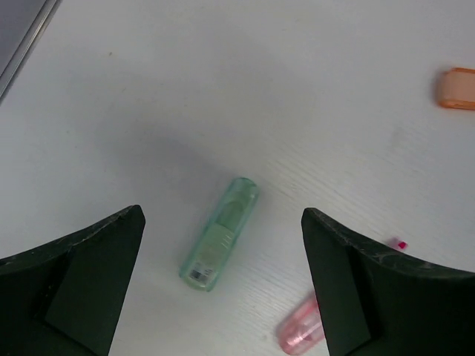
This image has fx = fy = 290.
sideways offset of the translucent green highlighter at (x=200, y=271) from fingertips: 1.7 centimeters to the left.
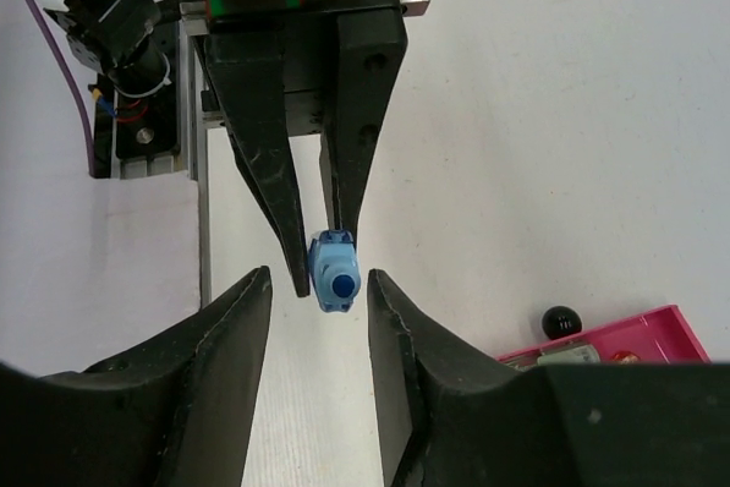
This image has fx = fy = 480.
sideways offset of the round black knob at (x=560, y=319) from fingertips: 18.4 centimeters to the right.
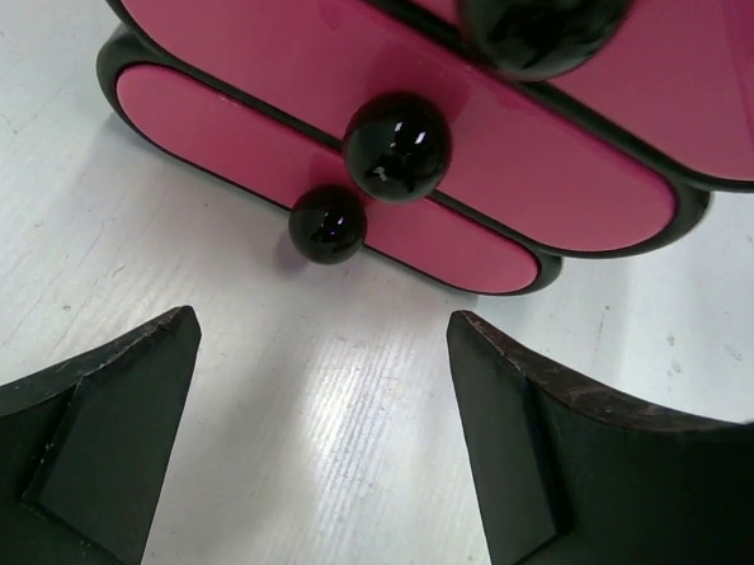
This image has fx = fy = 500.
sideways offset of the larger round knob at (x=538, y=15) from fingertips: 4.0 centimeters to the right.
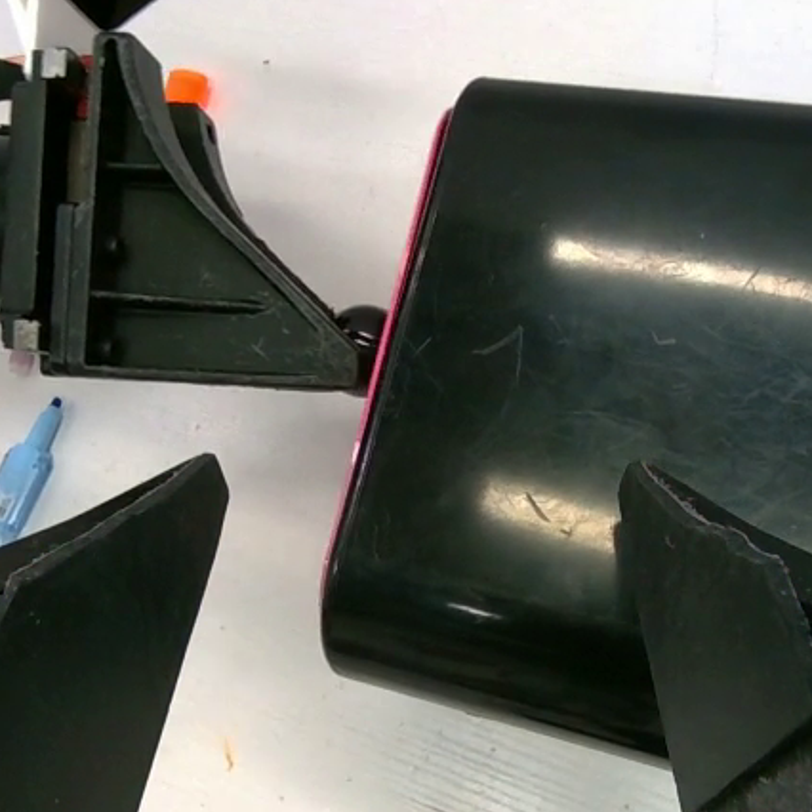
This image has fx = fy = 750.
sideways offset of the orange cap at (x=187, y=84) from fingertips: 16.5 centimeters to the left.
